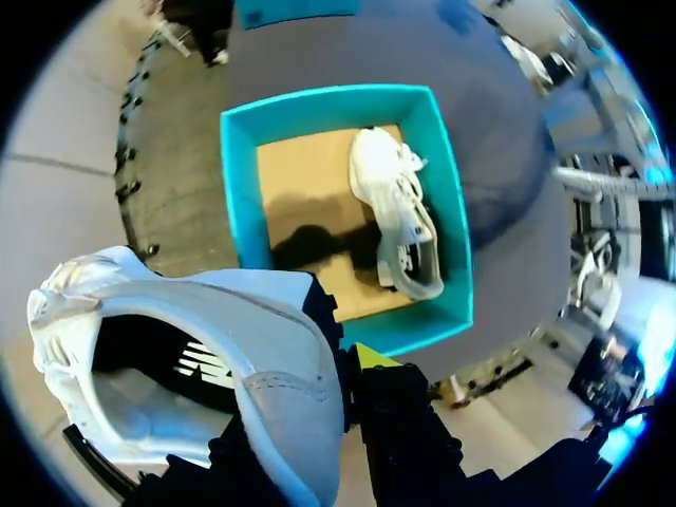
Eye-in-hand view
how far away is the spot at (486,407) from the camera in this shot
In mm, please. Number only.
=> 1120
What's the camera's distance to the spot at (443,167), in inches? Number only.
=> 10.9
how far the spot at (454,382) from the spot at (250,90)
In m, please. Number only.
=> 1.788
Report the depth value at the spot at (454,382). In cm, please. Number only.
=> 120.8
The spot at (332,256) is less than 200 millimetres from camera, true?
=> No
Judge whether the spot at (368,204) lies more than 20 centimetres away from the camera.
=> Yes
